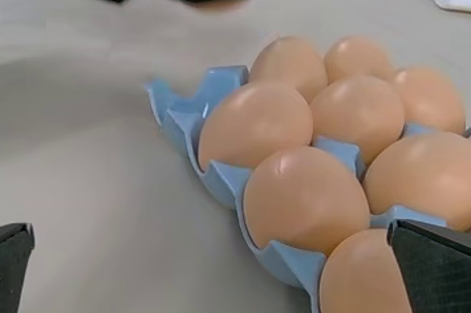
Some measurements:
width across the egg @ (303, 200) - 4 centimeters.
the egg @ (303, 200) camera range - 17 centimeters.
